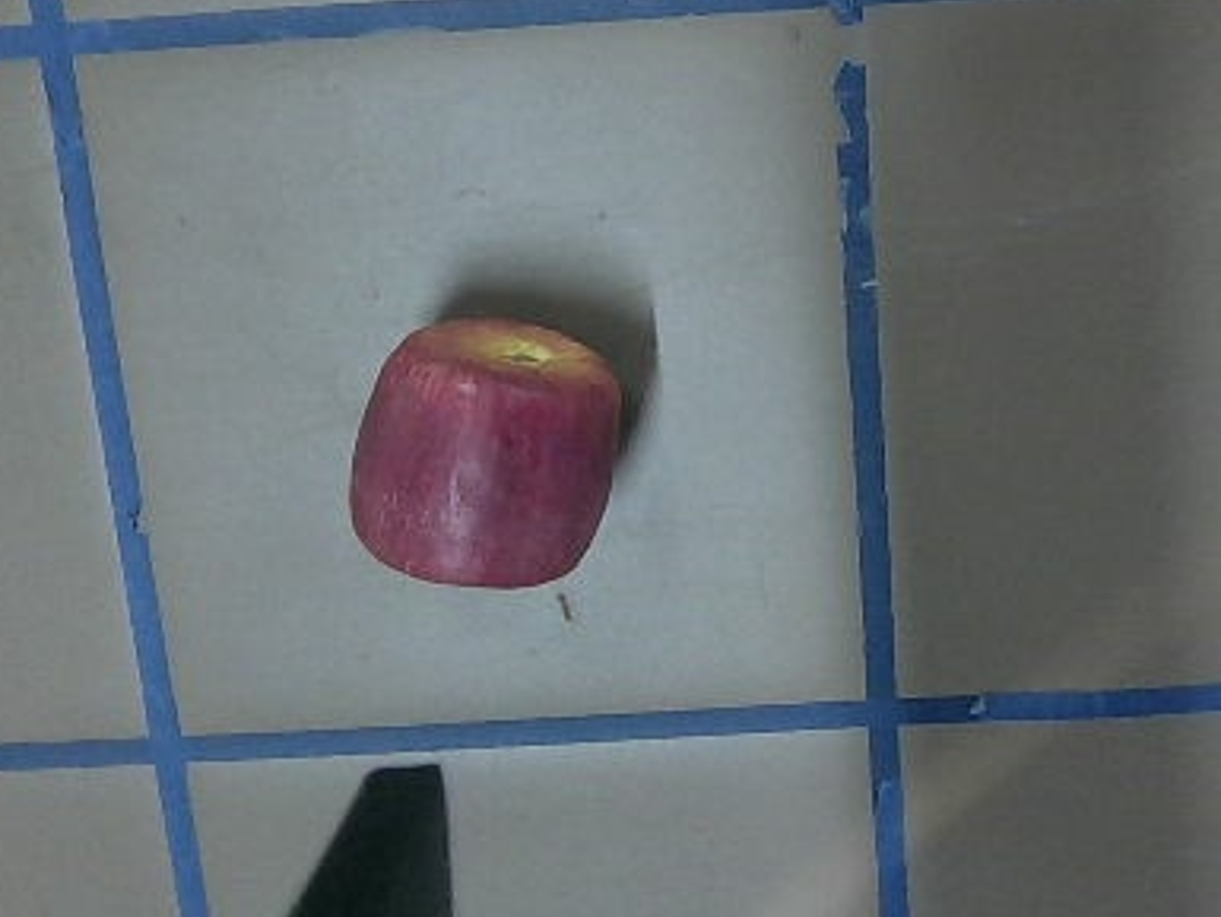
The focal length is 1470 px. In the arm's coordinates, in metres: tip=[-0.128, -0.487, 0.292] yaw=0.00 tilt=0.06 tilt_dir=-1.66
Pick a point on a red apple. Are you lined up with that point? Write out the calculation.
Red apple: pixel (486, 445)
Going straight down, the gripper lands at: (824, 278)
Gap right in the picture ≈ -0.094 m
Gap up in the picture ≈ -0.031 m
Picture right, in the arm's axes = (cos(yaw), sin(yaw)) = (cos(0.00), sin(0.00)) = (1.000, 0.000)
Picture up, in the arm's axes = (-sin(yaw), cos(yaw)) = (0.000, 1.000)
Move = gap right · picture right + gap up · picture up = -0.094 · (1.000, 0.000) + (-0.031) · (0.000, 1.000) = (-0.094, -0.031) m
New position = tip + move = (-0.128, -0.487) + (-0.094, -0.031) = (-0.222, -0.518) m
Distance to move = √((-0.094)² + (-0.031)²) = 0.099 m
Lined up (within 0.02 m)? 0.099 ≥ 0.02, so no
